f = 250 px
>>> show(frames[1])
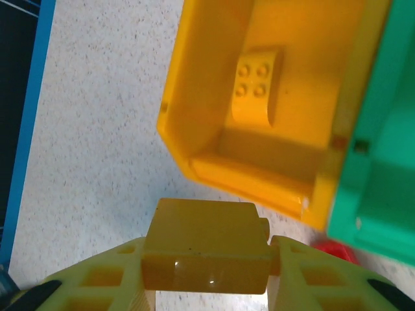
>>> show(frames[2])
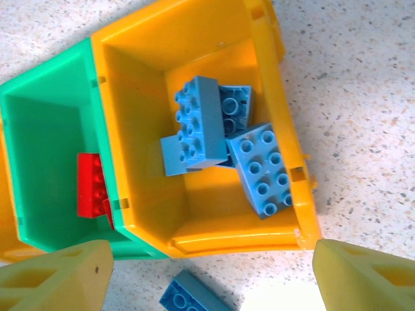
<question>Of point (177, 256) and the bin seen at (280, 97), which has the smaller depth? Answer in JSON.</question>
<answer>{"result": "bin seen at (280, 97)"}</answer>
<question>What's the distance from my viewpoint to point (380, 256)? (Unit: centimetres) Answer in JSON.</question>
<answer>{"result_cm": 7.3}</answer>
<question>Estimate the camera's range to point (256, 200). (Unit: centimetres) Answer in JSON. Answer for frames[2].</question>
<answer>{"result_cm": 18.0}</answer>
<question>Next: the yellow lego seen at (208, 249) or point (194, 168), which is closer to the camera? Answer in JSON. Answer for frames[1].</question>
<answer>{"result": "yellow lego seen at (208, 249)"}</answer>
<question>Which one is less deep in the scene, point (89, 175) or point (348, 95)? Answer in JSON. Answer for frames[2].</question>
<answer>{"result": "point (348, 95)"}</answer>
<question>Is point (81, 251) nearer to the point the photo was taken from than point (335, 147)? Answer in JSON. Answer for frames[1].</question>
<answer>{"result": false}</answer>
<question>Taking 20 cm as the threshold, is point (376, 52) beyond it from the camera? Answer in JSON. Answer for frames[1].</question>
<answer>{"result": false}</answer>
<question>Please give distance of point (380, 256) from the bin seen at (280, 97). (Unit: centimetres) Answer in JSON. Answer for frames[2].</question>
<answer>{"result_cm": 8.5}</answer>
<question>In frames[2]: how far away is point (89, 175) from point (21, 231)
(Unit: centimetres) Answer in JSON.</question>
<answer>{"result_cm": 7.2}</answer>
